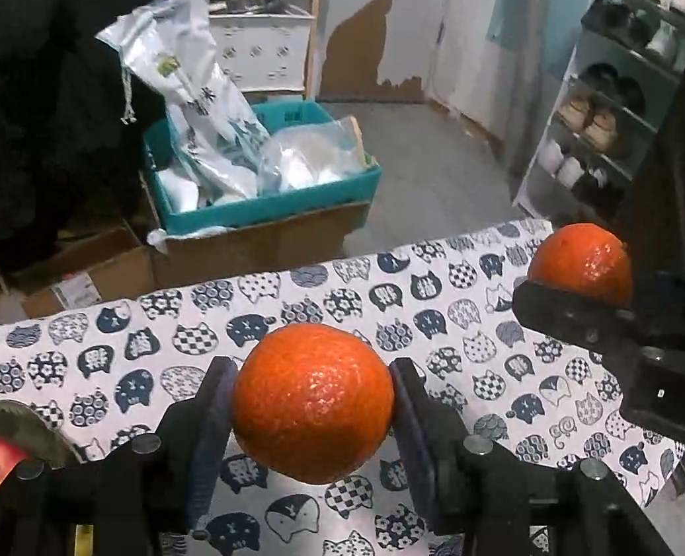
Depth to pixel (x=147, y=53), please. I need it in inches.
16.7 inches from the camera.
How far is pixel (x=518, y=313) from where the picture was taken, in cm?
14.2 centimeters.
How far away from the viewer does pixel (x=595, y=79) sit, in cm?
Somewhere near 94.7 centimeters.
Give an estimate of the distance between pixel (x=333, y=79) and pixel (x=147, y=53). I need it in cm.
Looks like 137.6 centimeters.
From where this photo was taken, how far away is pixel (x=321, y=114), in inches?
29.2 inches, roughly.
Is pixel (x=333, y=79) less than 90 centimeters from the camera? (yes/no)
no
